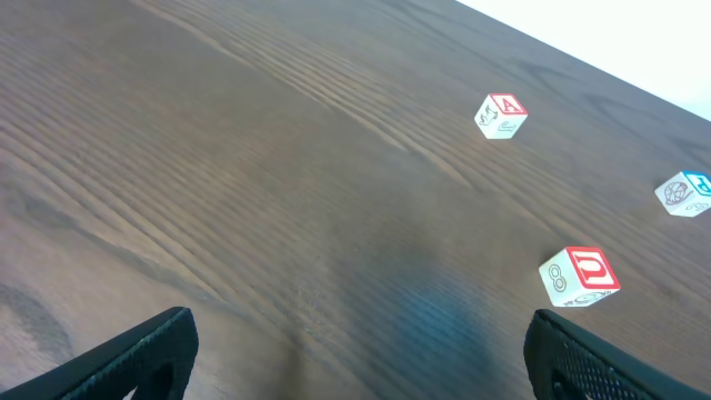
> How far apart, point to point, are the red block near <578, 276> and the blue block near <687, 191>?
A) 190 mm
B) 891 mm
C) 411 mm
A
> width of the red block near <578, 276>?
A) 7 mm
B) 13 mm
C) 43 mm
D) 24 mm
C
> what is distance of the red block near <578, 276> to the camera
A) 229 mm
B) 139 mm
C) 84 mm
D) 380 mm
A
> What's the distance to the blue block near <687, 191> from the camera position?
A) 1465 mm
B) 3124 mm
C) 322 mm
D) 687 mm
C
